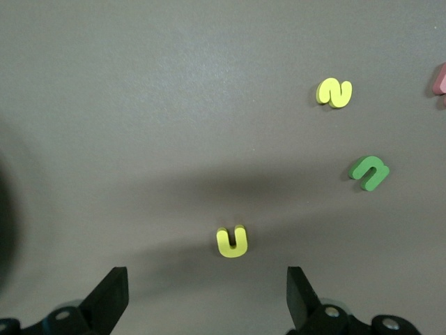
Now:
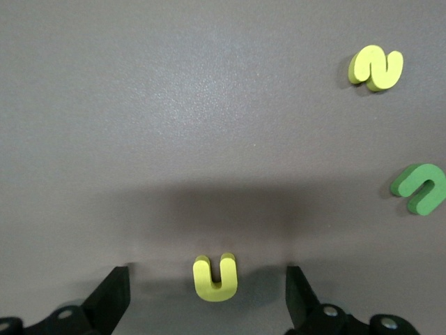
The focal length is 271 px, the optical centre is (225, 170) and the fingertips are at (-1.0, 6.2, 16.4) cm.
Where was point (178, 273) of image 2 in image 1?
[206, 241]
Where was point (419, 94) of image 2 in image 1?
[364, 109]
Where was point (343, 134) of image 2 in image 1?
[315, 138]
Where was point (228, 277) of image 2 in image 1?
[240, 240]
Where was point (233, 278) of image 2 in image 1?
[244, 240]
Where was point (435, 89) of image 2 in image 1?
[375, 106]
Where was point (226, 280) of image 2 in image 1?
[239, 243]
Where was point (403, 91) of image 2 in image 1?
[353, 107]
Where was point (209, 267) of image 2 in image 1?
[227, 235]
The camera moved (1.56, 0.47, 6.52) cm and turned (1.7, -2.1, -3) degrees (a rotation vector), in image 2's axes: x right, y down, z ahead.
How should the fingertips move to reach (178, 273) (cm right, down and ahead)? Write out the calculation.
Same point in image 1: (206, 241)
Lens distortion: small
With the camera's turn undone = (206, 241) rotated by (-1.7, 2.1, 3) degrees = (212, 249)
Parallax in x = 212 - 178 = 34 px
Pixels from centre = 212 - 225 = -13 px
Depth = (focal length * move right - pixels from centre * move ahead) / parallax = (271 * 1.56 - (-13) * 6.52) / 34 = (422.76 - (-84.76)) / 34 = 507.52 / 34 = 14.9 cm
Right of the camera = (x - centre x) * depth / focal length = (178 - 225) * 14.9 / 271 = -2.6 cm
Down from the camera = (y - centre y) * depth / focal length = (273 - 170) * 14.9 / 271 = 5.7 cm
From the fingertips = (right, down, depth) - fingertips = (-2.6, 5.7, 14.9) - (-1.0, 6.2, 16.4) = (-1.6, -0.5, -1.5) cm
Between the fingers? yes
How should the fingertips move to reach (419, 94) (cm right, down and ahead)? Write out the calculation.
Same point in image 1: (364, 109)
Lens distortion: small
With the camera's turn undone = (364, 109) rotated by (-1.7, 2.1, 3) degrees = (379, 124)
Parallax in x = 379 - 419 = -40 px
Pixels from centre = 379 - 225 = 154 px
Depth = (focal length * move right - pixels from centre * move ahead) / parallax = (271 * 1.56 - 154 * 6.52) / (-40) = (422.76 - 1004.08) / (-40) = -581.32 / (-40) = 14.5 cm
Right of the camera ~ 10.6 cm
Down from the camera ~ -4.1 cm
From the fingertips = (right, down, depth) - fingertips = (10.6, -4.1, 14.5) - (-1.0, 6.2, 16.4) = (11.6, -10.3, -1.9) cm
Between the fingers? no
